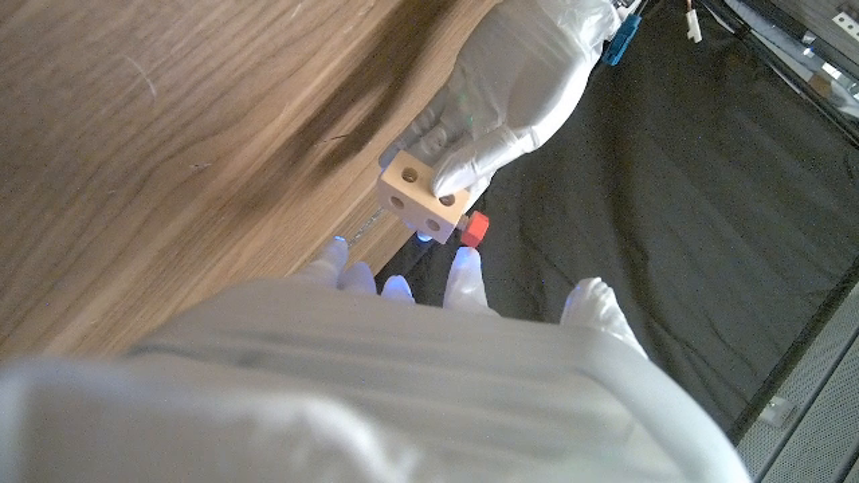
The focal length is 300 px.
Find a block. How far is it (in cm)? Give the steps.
Pixel: (418, 196)
Edge pixels: (383, 173), (457, 221)
Size in the image = √((457 − 383)² + (221 − 173)²) = 88 px
Actual size ≈ 6.4 cm
Depth = focal length × actual size / size in the image = 300 × 6.4 / 88 = 21.8 cm
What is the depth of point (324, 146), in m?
0.269
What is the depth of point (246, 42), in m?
0.164
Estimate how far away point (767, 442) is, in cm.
117.8
